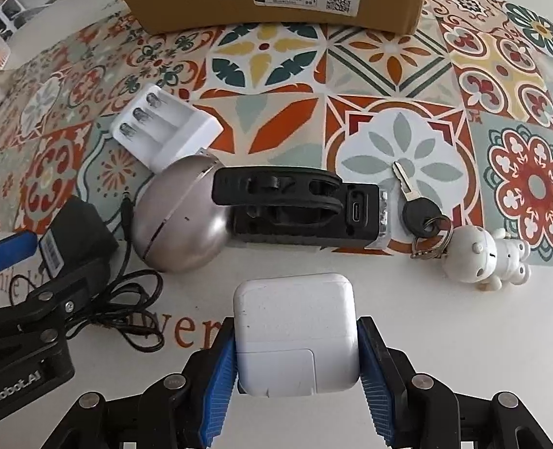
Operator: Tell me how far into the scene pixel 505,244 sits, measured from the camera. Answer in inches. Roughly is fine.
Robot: ~4 in
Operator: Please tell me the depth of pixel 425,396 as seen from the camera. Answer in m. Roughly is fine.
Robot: ~0.06 m
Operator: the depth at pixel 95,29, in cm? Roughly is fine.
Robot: ~28 cm
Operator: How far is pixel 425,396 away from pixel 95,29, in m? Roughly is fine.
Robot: ~0.47 m
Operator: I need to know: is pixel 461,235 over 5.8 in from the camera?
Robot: no
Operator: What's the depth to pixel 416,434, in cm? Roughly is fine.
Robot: ~5 cm
